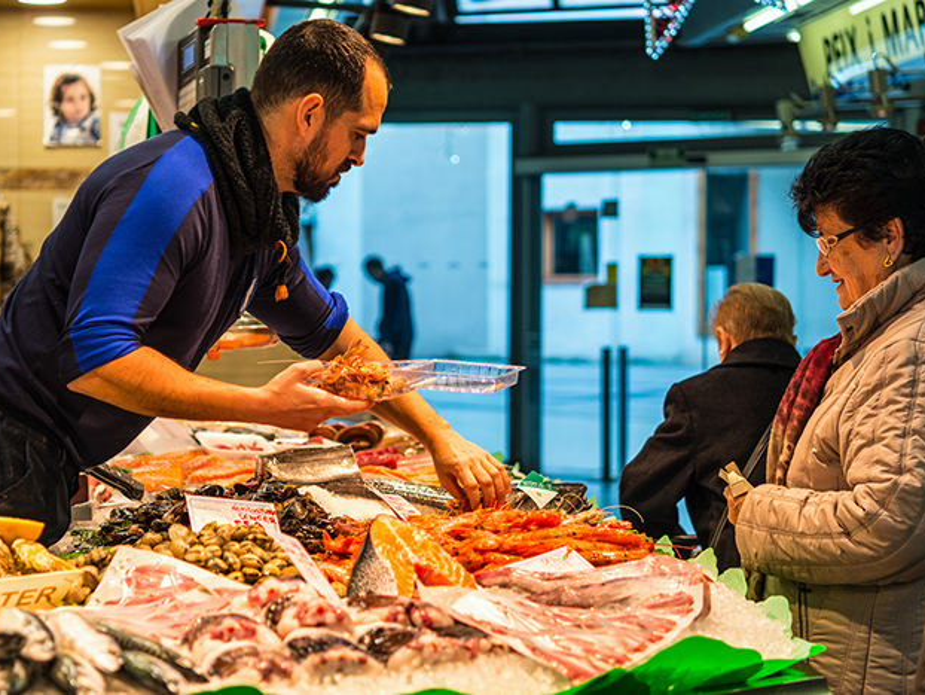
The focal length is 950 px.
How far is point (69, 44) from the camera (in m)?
5.660
